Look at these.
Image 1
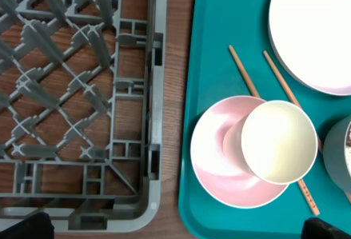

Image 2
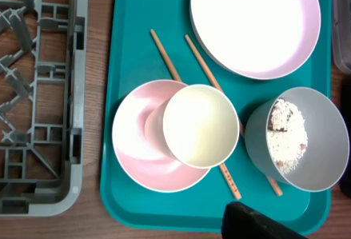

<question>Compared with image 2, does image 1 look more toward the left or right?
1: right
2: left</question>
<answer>2: left</answer>
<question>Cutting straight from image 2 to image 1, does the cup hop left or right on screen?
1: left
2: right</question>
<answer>2: right</answer>
